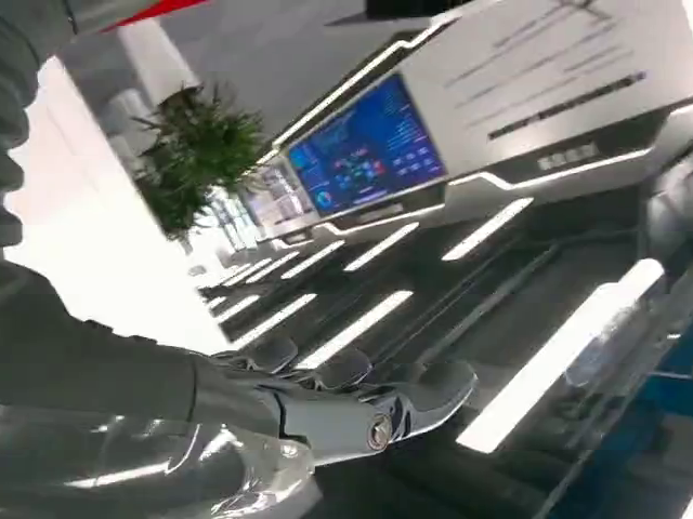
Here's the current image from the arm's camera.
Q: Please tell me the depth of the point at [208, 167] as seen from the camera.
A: Estimated at 2.45 m.
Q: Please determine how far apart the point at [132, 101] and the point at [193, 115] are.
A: Best guess: 0.94 m.
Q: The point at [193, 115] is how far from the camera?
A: Its depth is about 2.40 m.
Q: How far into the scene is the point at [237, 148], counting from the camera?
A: 2.52 m.
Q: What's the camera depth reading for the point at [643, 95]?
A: It's 4.36 m away.
